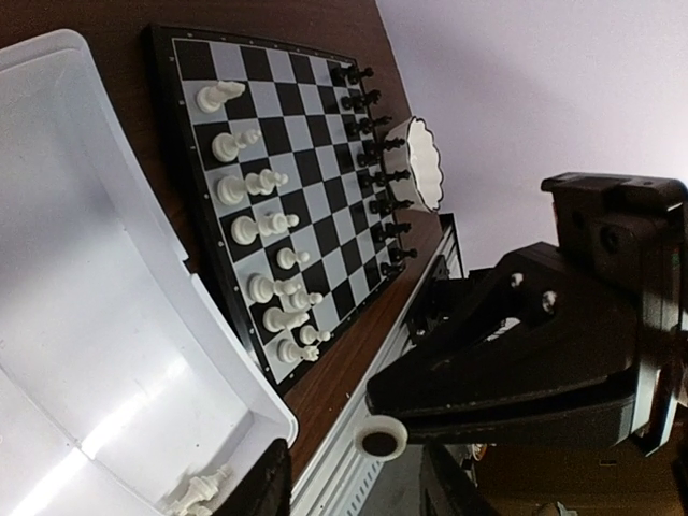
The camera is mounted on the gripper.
**Question:** Pixel (125, 475) is how far from the camera?
**Answer:** It's 15.4 cm away.

**Question:** How far are pixel (125, 475) and pixel (280, 160) from each other?
**Answer:** approx 24.5 cm

**Question:** What's the depth of pixel (407, 356) in this frame?
**Answer:** It's 11.7 cm away.

**Question:** does pixel (474, 263) sit closer to the lens than pixel (230, 258) does
Yes or no?
**Answer:** No

**Question:** What's the range from the camera to pixel (479, 141)?
**Answer:** Roughly 61.4 cm.

**Question:** From pixel (407, 356), how far is pixel (479, 141)?
**Answer:** roughly 60.3 cm

**Question:** How far does the camera sit from pixel (470, 458)?
**Answer:** About 73.6 cm from the camera.

